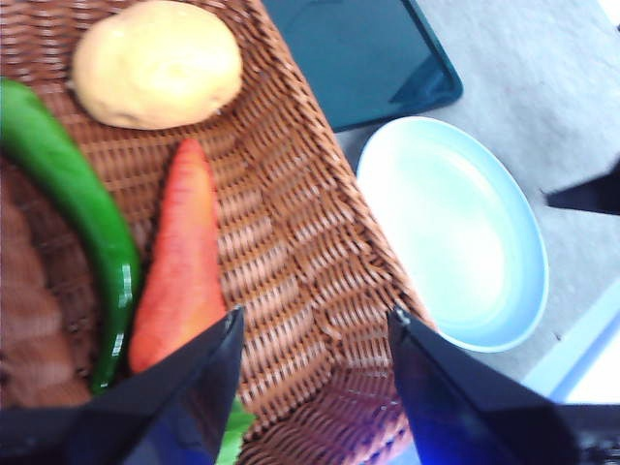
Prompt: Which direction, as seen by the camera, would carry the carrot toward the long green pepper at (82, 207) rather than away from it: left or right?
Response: Left.

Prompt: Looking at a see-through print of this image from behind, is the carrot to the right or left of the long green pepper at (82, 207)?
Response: Left.

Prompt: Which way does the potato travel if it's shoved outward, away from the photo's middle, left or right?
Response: Left.

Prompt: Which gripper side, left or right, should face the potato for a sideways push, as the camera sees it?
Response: Left.

